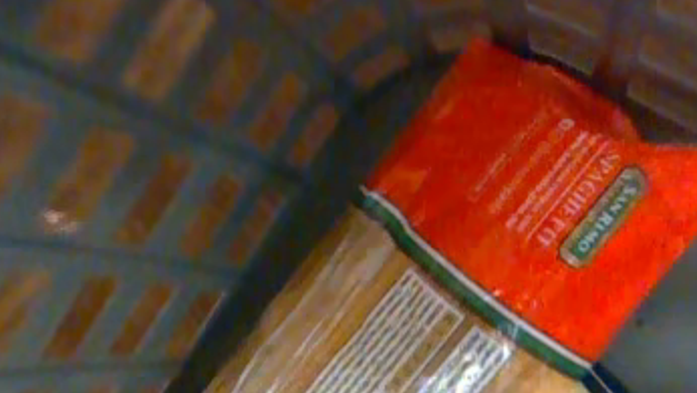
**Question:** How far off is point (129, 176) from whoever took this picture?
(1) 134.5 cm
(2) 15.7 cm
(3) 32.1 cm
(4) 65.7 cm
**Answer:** 2

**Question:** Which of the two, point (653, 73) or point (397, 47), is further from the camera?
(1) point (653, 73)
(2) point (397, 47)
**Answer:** 2

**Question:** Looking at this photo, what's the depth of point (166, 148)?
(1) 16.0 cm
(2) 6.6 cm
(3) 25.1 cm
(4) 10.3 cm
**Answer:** 1

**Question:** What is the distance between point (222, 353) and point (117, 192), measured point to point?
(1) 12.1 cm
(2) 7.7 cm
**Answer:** 2

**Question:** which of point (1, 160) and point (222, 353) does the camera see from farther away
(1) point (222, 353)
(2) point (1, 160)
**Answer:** 1

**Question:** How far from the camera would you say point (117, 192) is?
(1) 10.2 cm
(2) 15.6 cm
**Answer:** 2

